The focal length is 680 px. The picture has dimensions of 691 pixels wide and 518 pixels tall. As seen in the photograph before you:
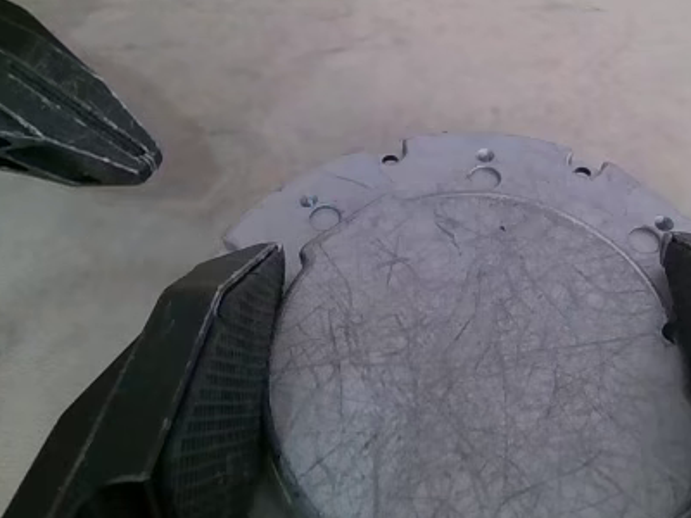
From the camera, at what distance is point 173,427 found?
6.5 centimetres

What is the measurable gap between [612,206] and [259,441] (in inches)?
2.51

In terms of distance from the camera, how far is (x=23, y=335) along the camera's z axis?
0.468 ft

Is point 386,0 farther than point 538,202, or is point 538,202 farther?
point 386,0

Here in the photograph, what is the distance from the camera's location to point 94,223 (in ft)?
0.515

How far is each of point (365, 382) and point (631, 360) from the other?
35mm

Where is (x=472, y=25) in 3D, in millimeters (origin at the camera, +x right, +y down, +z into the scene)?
(36, -66, 187)

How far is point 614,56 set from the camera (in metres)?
0.172

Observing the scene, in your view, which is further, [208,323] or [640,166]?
[640,166]

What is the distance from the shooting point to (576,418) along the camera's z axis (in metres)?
0.084

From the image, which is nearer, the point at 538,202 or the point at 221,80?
the point at 538,202

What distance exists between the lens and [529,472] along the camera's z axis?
81 millimetres

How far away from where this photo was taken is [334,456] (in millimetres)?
85

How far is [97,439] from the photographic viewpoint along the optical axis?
65 millimetres

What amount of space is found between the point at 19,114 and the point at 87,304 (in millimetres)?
40

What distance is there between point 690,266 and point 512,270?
0.95 inches

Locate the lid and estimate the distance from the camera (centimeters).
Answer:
(489, 380), 8.8 centimeters

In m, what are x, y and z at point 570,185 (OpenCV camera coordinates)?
(0.037, -0.012, 0.109)
